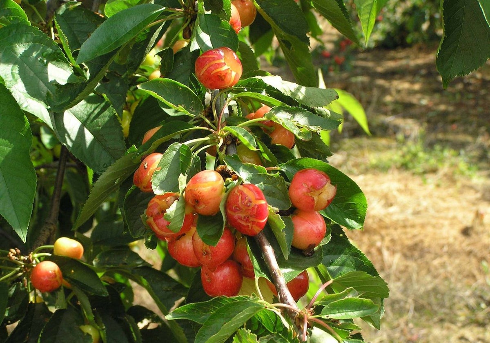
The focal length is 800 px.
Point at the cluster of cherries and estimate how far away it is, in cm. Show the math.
Location: (237, 220)
Edges: (146, 222), (324, 225)
Size in pixels = sqrt((324 - 146)^2 + (225 - 222)^2) = 178 px
Physical size: about 8.1 cm
Depth = focal length * physical size / size in pixels = 800 * 8.1 / 178 = 36.4 cm
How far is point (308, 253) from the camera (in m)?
0.37
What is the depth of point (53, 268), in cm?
47.2
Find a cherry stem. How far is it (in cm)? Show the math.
Location: (318, 293)
Edges: (306, 308), (330, 279)
Size in pixels = sqrt((330 - 306)^2 + (308 - 279)^2) = 38 px
Physical size: about 1.7 cm
Depth = focal length * physical size / size in pixels = 800 * 1.7 / 38 = 35.8 cm
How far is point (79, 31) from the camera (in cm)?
45.1
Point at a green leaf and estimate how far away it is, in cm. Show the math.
Location: (118, 31)
Edges: (76, 59), (159, 5)
Size in pixels = sqrt((159 - 76)^2 + (59 - 5)^2) = 99 px
Physical size: about 4.7 cm
Depth = focal length * physical size / size in pixels = 800 * 4.7 / 99 = 38.0 cm
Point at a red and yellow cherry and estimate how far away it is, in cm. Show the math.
Location: (247, 209)
Edges: (242, 184), (252, 235)
Size in pixels = sqrt((252 - 242)^2 + (235 - 184)^2) = 52 px
Physical size: about 2.2 cm
Depth = focal length * physical size / size in pixels = 800 * 2.2 / 52 = 33.8 cm
